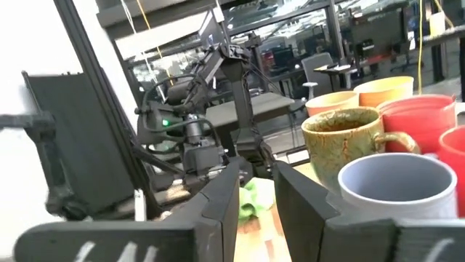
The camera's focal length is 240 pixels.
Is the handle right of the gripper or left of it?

right

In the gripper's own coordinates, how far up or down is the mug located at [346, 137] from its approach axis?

5.0 centimeters down

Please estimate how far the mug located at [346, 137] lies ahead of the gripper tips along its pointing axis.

16.4 centimeters

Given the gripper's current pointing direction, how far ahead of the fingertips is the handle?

14.8 centimeters

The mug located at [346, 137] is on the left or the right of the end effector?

right

